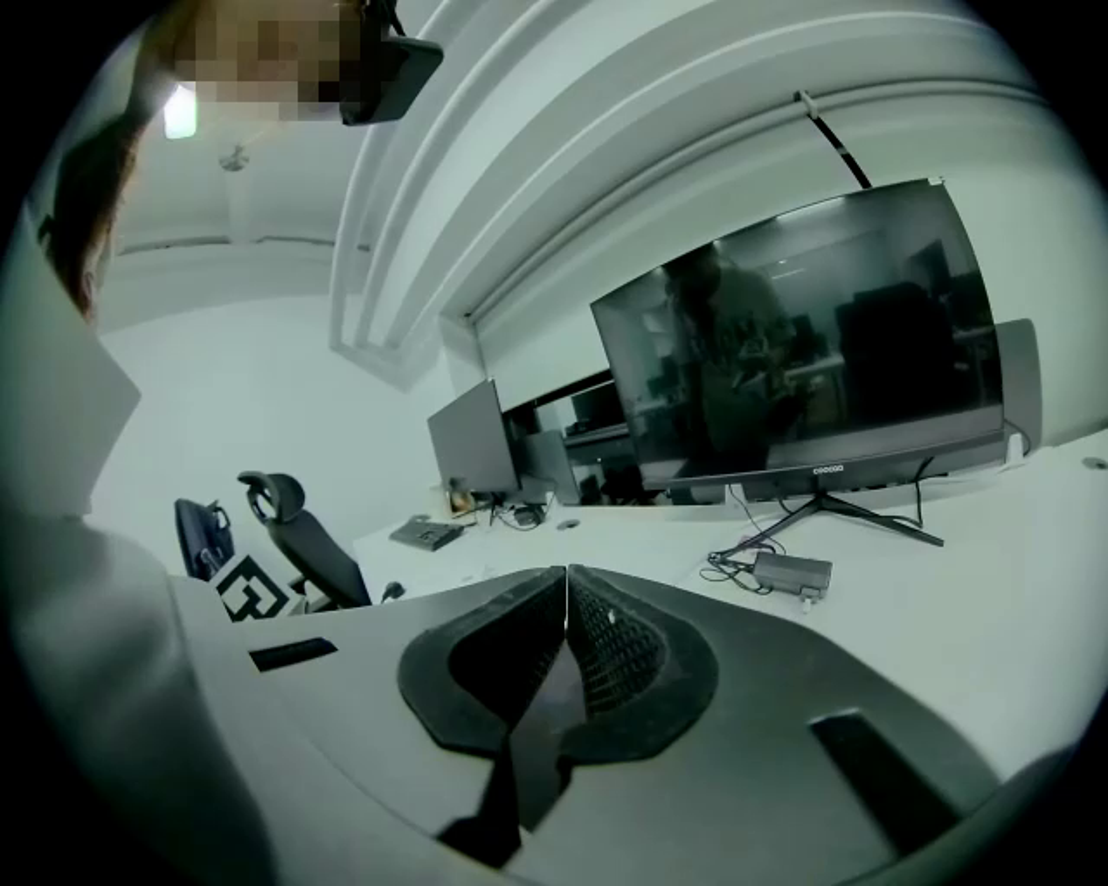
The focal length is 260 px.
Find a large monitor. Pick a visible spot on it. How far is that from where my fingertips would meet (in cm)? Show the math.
Where the fingertips would meet: at (549, 563), depth ≈ 10.7 cm
Large monitor: at (468, 431), depth ≈ 88.7 cm
Ahead = object depth − fingertip depth = 88.7 − 10.7 = 78.0 cm
Right of the fingertips ≈ -33.9 cm
Down from the fingertips ≈ -8.9 cm
Total distance = √(ahead² + right² + down²) = √(78.0² + (-33.9)² + (-8.9)²) = 85.5 cm
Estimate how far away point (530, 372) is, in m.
1.15
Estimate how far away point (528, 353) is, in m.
1.13
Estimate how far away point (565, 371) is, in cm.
102.8
